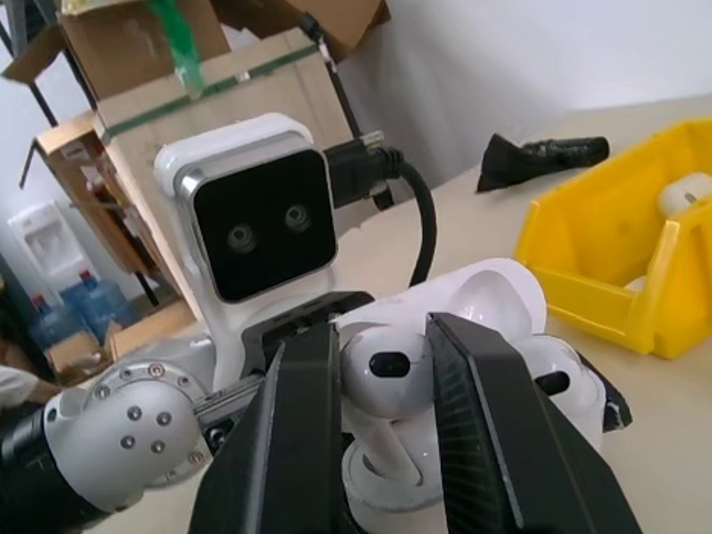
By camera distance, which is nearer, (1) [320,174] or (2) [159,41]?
(1) [320,174]

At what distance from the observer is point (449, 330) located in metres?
0.089

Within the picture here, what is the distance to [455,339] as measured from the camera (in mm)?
85

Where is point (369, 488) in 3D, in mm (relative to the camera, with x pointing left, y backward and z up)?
(-3, -116, -43)

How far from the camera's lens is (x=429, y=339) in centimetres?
9.8

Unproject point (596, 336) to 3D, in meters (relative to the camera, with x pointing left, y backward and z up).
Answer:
(-0.146, -0.365, -0.042)

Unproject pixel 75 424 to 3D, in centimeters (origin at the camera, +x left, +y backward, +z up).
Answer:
(11.5, -24.3, -6.5)

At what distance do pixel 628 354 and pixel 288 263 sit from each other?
0.236m

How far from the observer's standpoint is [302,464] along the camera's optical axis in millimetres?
62

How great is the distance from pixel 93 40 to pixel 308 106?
350mm

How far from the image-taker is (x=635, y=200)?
428 millimetres

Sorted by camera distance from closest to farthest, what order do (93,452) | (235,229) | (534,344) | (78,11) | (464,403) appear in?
(464,403) < (534,344) < (235,229) < (93,452) < (78,11)

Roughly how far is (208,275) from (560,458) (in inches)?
5.38

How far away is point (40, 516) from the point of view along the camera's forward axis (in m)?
0.244

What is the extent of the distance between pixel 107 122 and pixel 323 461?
3.168 ft

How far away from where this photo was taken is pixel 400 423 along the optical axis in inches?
4.11

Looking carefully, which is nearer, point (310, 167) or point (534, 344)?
point (534, 344)

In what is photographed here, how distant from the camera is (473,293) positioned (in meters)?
0.122

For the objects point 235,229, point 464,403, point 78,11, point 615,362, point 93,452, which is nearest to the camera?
point 464,403

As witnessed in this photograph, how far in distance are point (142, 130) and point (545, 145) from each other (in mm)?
601

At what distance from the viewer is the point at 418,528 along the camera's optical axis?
11.6 centimetres

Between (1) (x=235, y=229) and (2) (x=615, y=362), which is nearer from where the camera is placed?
(1) (x=235, y=229)

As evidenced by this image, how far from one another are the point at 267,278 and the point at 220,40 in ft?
3.026
